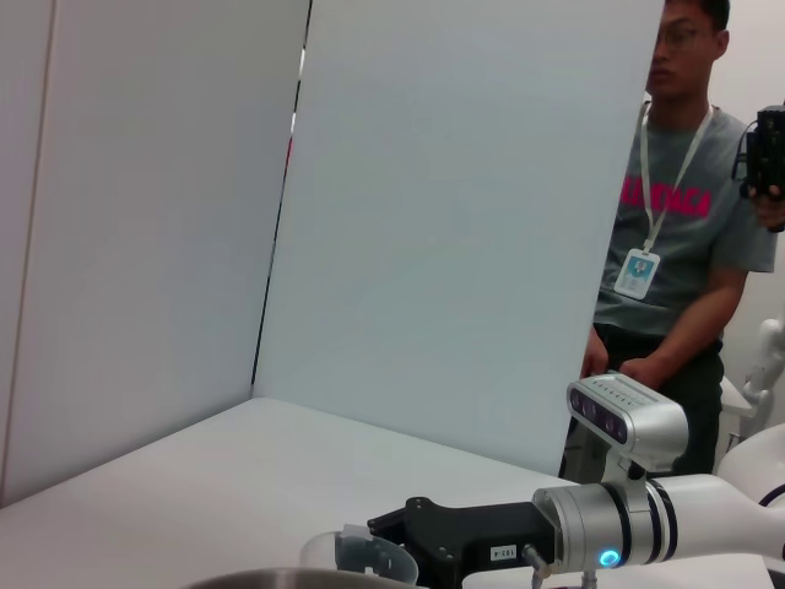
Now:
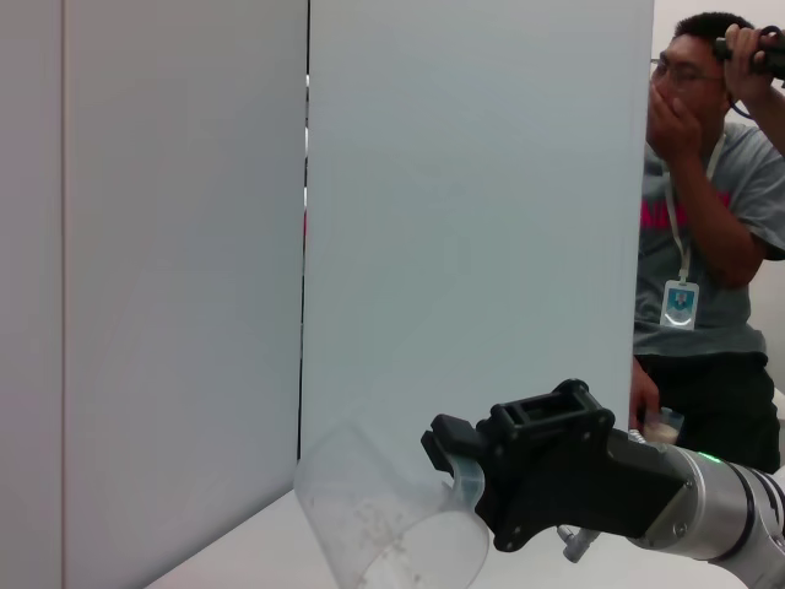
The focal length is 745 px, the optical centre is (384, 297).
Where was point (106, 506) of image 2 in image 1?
[58, 393]
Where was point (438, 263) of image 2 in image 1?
[417, 203]
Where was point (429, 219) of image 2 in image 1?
[414, 157]
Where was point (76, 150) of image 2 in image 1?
[65, 29]
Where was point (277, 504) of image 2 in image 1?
[228, 418]
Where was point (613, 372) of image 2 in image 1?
[571, 332]
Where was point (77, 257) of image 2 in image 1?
[55, 140]
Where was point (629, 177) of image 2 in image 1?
[616, 142]
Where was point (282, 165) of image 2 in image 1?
[273, 81]
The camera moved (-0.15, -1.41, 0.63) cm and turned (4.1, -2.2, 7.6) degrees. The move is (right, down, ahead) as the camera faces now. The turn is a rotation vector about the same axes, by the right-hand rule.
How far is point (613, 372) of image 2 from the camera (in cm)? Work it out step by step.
Same point in image 1: (571, 332)
Lens distortion: small
With the camera's turn undone = (571, 332) rotated by (-4.1, 2.2, -7.6) degrees = (609, 359)
Shift in y = 359 − 372 = -13 px
Pixels from centre = 359 − 297 = 62 px
Depth = (focal length × move down − pixels from centre × move ahead) / shift = (745 × (-1.41) − 62 × 0.63) / (-13) = (-1050.45 − 39.06) / (-13) = -1089.51 / (-13) = 83.8 cm
